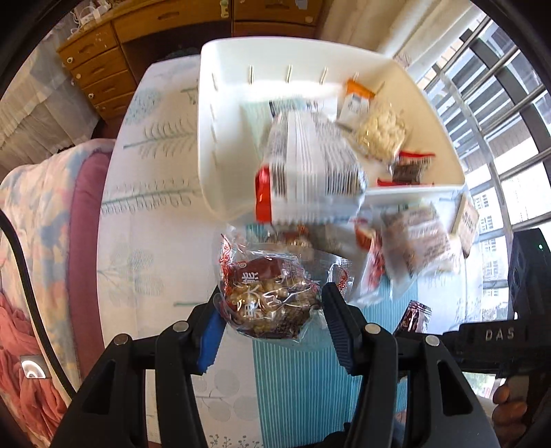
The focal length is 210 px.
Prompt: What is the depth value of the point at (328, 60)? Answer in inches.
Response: Approx. 9.7 inches.

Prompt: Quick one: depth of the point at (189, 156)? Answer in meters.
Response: Approx. 0.227 meters.

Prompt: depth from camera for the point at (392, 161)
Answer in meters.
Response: Approx. 0.246 meters.

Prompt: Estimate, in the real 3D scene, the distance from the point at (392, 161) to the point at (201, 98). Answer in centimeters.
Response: Approx. 24.4 centimeters.

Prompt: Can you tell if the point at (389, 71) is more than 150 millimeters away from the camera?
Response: Yep.

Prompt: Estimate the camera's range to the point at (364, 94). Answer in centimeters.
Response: Approx. 28.8 centimeters.

